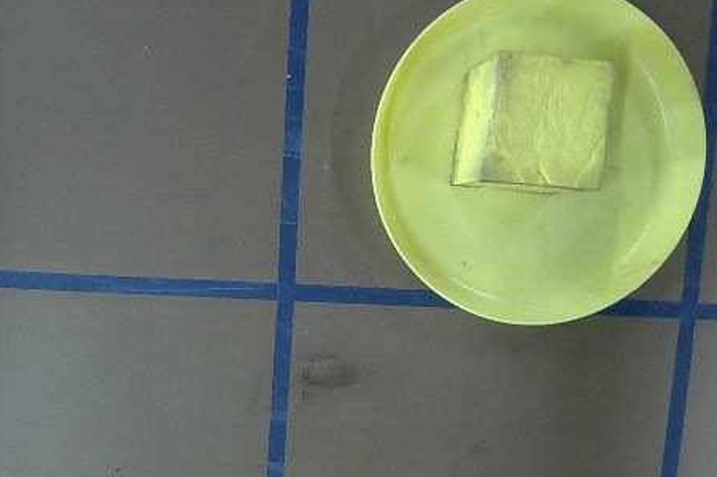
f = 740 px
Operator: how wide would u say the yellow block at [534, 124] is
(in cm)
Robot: 7.4 cm
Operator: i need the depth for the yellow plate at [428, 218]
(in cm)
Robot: 41.7 cm
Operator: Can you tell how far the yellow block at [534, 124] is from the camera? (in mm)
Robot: 355 mm
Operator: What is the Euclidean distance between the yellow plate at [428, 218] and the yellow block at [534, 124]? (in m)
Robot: 0.082 m
